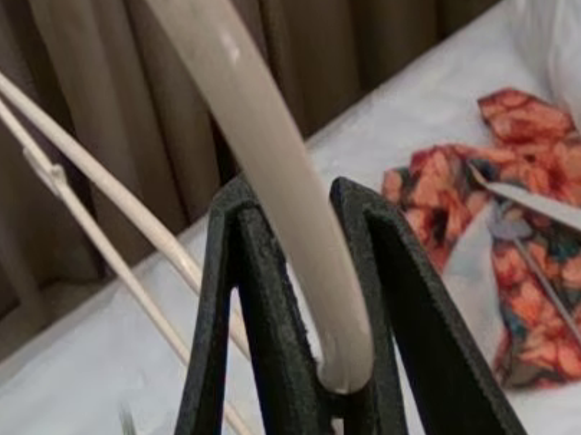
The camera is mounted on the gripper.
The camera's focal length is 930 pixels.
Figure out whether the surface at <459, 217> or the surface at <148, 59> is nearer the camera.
surface at <459, 217>
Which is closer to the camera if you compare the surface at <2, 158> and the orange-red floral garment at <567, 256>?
orange-red floral garment at <567, 256>
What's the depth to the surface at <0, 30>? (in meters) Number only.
1.76
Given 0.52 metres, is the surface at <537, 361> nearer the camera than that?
no
